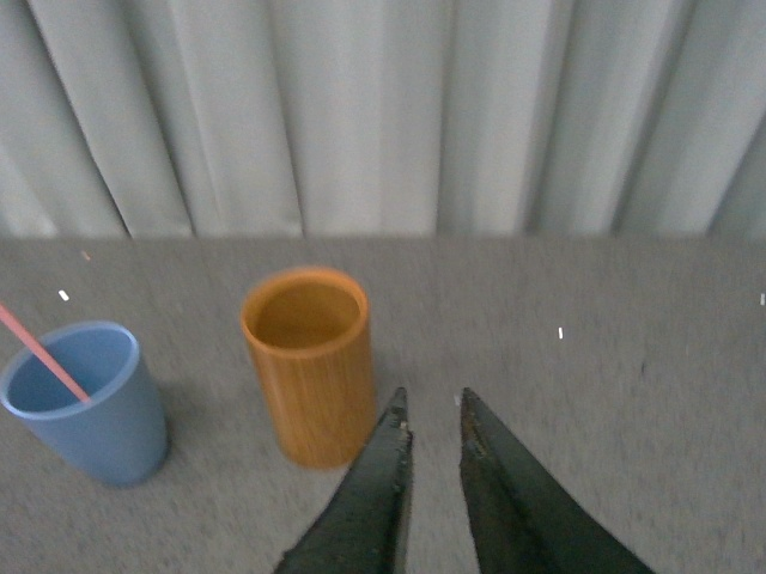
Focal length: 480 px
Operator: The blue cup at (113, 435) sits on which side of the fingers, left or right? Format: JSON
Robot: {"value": "left"}
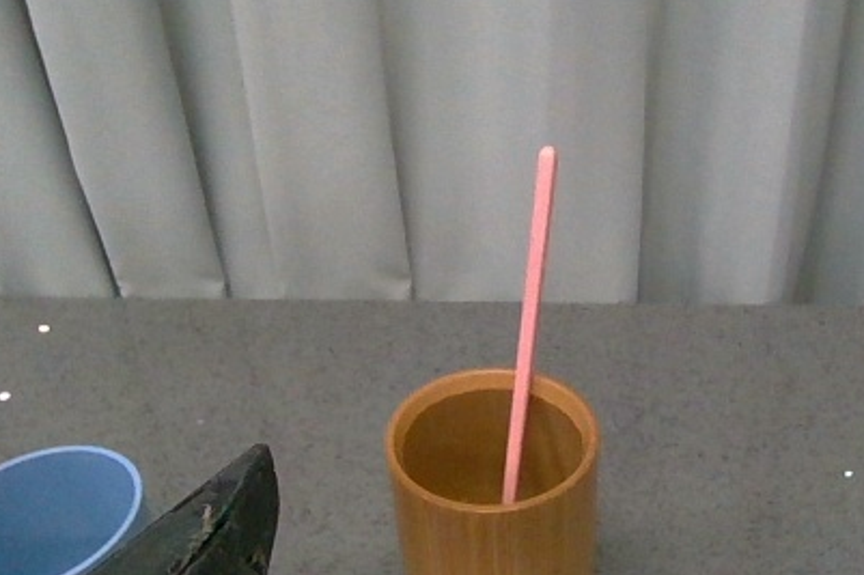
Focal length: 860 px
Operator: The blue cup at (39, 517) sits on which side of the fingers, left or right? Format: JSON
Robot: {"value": "left"}
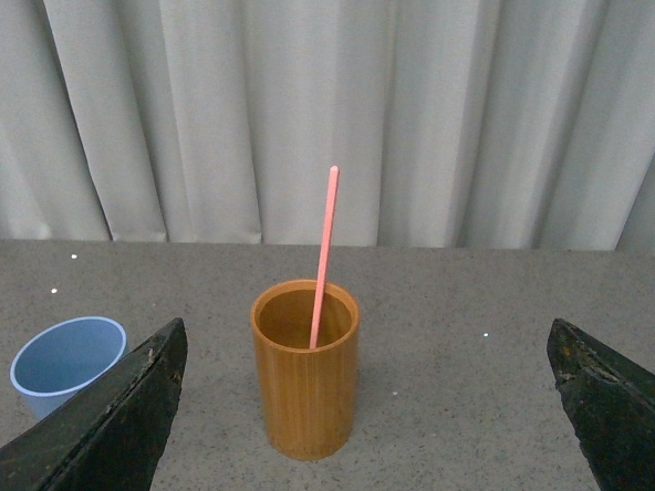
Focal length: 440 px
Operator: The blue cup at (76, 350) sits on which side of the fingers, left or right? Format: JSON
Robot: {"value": "left"}
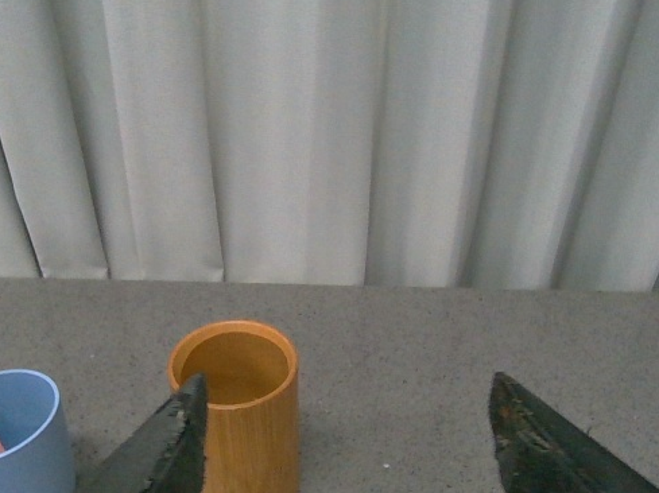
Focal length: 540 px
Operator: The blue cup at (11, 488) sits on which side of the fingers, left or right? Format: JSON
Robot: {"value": "left"}
